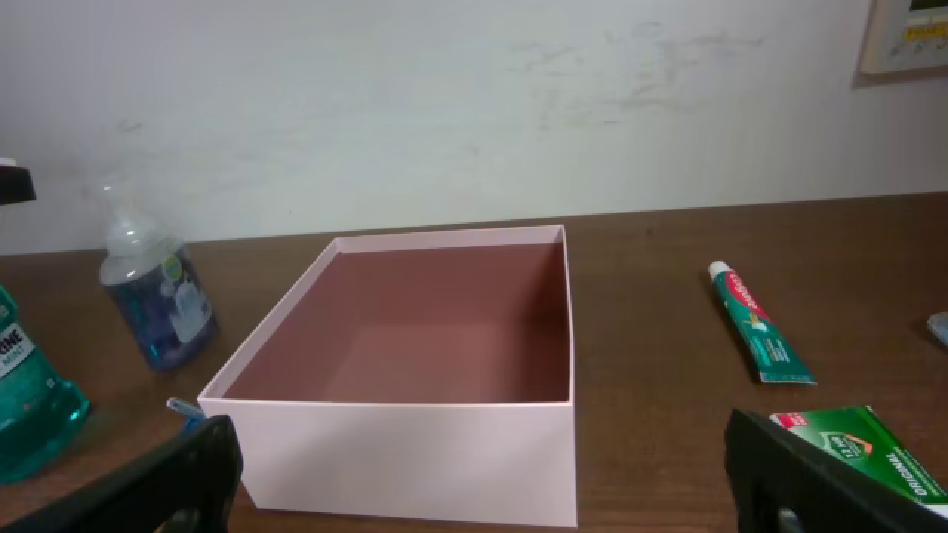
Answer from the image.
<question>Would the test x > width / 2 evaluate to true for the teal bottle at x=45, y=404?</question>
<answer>No.</answer>
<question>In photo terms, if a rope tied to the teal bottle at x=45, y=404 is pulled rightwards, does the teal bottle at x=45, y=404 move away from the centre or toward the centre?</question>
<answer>Toward the centre.</answer>
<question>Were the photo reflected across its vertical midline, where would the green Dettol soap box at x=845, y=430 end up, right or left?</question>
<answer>Left.</answer>
